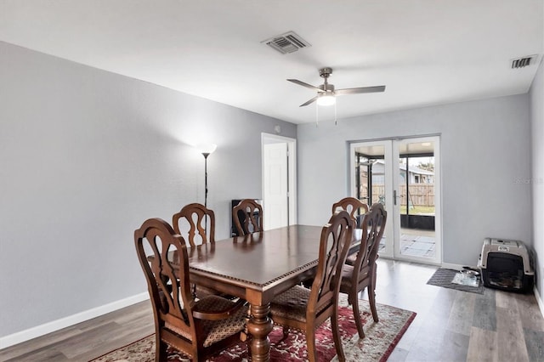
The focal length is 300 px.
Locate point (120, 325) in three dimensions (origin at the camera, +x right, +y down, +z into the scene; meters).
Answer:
(-1.39, 1.33, 2.74)

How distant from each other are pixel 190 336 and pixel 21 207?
1.96 m

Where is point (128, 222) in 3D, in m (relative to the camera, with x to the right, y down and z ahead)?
(-1.55, 0.45, 3.23)

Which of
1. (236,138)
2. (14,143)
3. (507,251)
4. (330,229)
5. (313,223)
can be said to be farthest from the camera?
(313,223)

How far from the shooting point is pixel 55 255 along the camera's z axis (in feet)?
8.84

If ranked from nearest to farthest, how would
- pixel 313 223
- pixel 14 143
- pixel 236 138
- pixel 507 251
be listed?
pixel 14 143, pixel 507 251, pixel 236 138, pixel 313 223

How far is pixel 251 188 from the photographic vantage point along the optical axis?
4.79 metres

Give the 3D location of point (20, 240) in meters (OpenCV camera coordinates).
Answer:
(-2.09, 0.50, 2.49)

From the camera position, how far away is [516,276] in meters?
3.47

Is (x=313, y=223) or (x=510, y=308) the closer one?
(x=510, y=308)

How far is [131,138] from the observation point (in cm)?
327

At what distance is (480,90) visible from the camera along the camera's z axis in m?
3.79

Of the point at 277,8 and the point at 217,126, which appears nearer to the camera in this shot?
the point at 277,8

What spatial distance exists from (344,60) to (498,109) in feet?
8.93

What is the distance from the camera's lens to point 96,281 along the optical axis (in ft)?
9.71

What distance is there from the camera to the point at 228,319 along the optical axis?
1810 millimetres

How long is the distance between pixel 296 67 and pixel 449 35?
4.26 ft

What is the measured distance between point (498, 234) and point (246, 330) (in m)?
3.97

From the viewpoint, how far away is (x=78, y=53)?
8.64 ft

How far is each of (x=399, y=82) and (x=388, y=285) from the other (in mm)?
2446

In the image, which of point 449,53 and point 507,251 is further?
point 507,251

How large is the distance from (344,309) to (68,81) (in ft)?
11.3

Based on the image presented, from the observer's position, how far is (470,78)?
132 inches
